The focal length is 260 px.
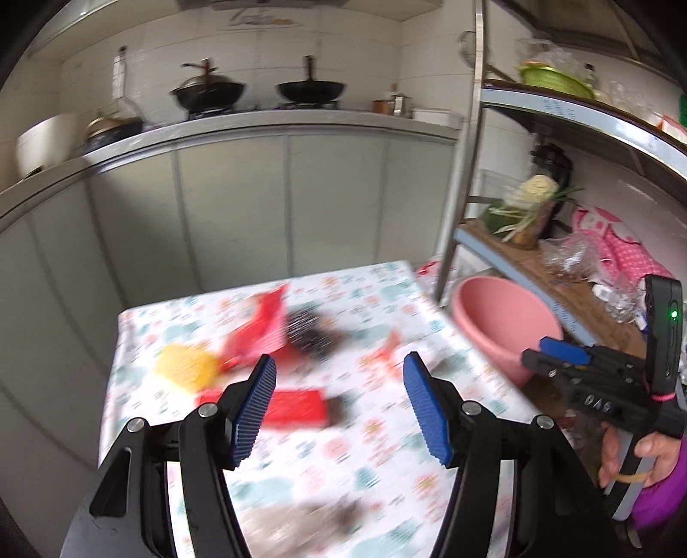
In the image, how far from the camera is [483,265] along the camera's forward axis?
1073 mm

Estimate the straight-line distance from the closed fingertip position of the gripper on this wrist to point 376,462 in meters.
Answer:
0.158

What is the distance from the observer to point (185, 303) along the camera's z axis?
14.51 inches

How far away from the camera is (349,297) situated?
422 mm

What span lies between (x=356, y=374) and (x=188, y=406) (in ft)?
0.667

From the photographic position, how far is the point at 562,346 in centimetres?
18.7

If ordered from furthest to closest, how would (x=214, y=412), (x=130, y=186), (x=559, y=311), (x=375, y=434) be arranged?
(x=130, y=186)
(x=559, y=311)
(x=375, y=434)
(x=214, y=412)

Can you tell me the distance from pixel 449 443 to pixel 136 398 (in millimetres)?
341

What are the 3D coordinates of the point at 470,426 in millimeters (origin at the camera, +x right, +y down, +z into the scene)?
(40, 41, 67)

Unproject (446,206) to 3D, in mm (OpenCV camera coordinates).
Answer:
(522, -426, 1202)

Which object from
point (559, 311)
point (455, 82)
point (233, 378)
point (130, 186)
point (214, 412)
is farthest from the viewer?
point (455, 82)

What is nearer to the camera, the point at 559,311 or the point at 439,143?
the point at 559,311

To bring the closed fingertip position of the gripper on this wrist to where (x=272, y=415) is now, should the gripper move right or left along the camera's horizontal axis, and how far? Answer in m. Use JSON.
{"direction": "left", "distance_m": 0.067}

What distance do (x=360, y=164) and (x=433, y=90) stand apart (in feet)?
2.228

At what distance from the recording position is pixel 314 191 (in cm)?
94.7

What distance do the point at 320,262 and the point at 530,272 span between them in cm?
84.5

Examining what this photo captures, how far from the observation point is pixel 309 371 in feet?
1.006

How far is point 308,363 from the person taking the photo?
31.5 cm

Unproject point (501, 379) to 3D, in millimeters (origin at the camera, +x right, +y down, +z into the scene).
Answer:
(206, 113, 284)

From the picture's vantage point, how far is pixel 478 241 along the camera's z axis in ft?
1.964

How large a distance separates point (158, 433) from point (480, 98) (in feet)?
2.507

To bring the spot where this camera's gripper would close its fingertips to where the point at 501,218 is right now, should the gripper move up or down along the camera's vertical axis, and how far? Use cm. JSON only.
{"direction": "up", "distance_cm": 21.4}

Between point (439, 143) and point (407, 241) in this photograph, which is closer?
point (439, 143)

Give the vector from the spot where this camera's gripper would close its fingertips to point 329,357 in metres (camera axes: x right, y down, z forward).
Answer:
(-0.016, 0.048, 0.195)

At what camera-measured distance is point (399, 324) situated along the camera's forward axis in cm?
38.1

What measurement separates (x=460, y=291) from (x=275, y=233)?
759mm
